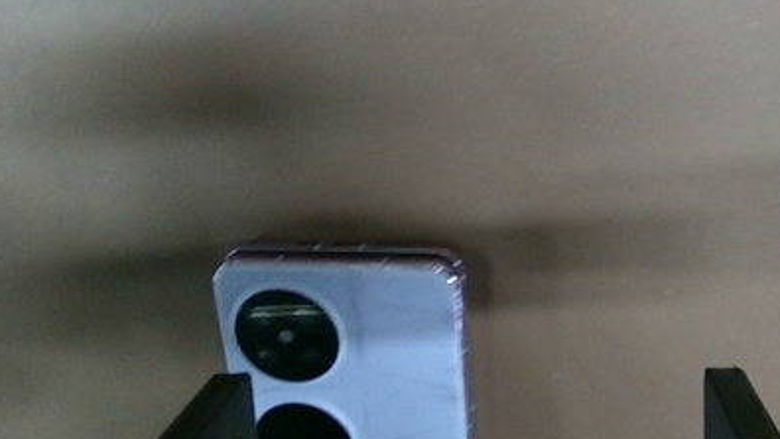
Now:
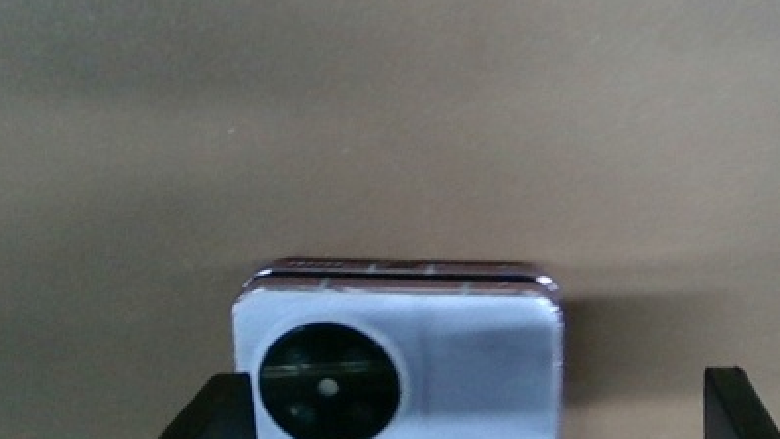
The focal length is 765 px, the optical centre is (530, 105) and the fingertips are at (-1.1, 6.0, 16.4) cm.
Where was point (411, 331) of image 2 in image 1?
[344, 295]
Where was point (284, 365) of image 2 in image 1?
[252, 320]
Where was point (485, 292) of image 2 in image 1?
[400, 267]
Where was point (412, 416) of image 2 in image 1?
[351, 358]
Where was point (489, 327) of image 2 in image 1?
[404, 293]
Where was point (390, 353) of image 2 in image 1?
[330, 312]
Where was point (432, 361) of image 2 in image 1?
[362, 318]
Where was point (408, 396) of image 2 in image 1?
[346, 343]
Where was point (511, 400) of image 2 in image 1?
[424, 347]
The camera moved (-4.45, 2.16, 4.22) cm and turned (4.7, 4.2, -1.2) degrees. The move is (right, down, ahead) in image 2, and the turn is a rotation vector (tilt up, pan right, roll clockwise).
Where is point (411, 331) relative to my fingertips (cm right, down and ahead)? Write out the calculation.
In image 1: (344, 295)
Lens distortion: small
Without the rotation = (344, 295) rotated by (-4.7, -4.2, 1.2) degrees = (273, 363)
Shift in x = 273 - 411 = -138 px
Pixels from centre = 273 - 530 = -257 px
Depth = (focal length * move right - pixels from centre * move ahead) / shift = (765 * (-4.45) - (-257) * 4.22) / (-138) = (-3404.25 - (-1084.54)) / (-138) = -2319.71 / (-138) = 16.8 cm
Right of the camera = (x - centre x) * depth / focal length = (411 - 530) * 16.8 / 765 = -2.6 cm
Down from the camera = (y - centre y) * depth / focal length = (331 - 105) * 16.8 / 765 = 5.0 cm
Offset = (right, down, depth) - fingertips = (-2.6, 5.0, 16.8) - (-1.1, 6.0, 16.4) = (-1.5, -1.0, 0.4) cm
Would closing now pinch that exact spot? maybe
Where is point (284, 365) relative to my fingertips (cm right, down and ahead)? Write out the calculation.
In image 1: (252, 320)
Lens distortion: small
Without the rotation = (252, 320) rotated by (-4.7, -4.2, 1.2) degrees = (172, 390)
Shift in x = 172 - 284 = -112 px
Pixels from centre = 172 - 530 = -358 px
Depth = (focal length * move right - pixels from centre * move ahead) / shift = (765 * (-4.45) - (-358) * 4.22) / (-112) = (-3404.25 - (-1510.76)) / (-112) = -1893.49 / (-112) = 16.9 cm
Right of the camera = (x - centre x) * depth / focal length = (284 - 530) * 16.9 / 765 = -5.4 cm
Down from the camera = (y - centre y) * depth / focal length = (365 - 105) * 16.9 / 765 = 5.7 cm
Offset = (right, down, depth) - fingertips = (-5.4, 5.7, 16.9) - (-1.1, 6.0, 16.4) = (-4.3, -0.3, 0.5) cm
Would closing now pinch that exact spot? maybe
